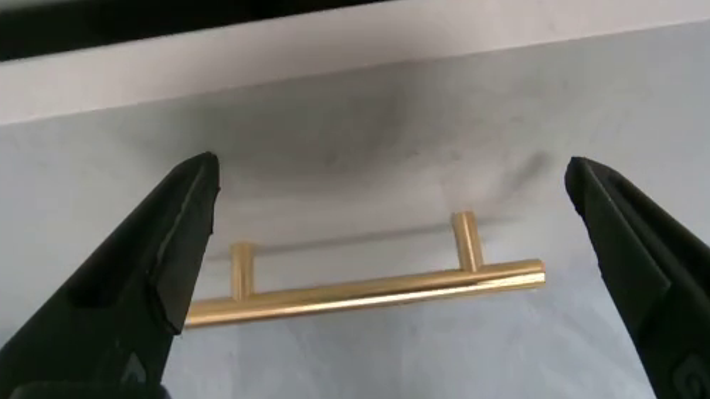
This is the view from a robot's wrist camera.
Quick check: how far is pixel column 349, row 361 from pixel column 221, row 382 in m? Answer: 0.172 m.
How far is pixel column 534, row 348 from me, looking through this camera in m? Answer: 0.579 m.
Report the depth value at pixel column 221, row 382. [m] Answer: 0.622 m.
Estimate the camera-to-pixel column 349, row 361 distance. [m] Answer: 0.608 m.
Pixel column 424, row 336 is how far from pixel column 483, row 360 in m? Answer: 0.078 m.
